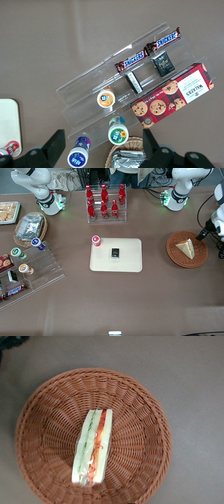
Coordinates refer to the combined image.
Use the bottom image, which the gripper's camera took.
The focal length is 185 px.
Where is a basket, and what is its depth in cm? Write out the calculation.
Location: (46, 419)
Endpoints: (25, 480), (160, 406)
Size in pixels = sqrt((160 - 25)^2 + (480 - 406)^2) = 154 px
True size ≈ 28.7 cm
Distance = focal length * true size / size in pixels = 185 * 28.7 / 154 = 34.5 cm
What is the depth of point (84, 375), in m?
0.317
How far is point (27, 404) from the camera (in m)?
0.333
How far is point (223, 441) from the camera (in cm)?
37.5
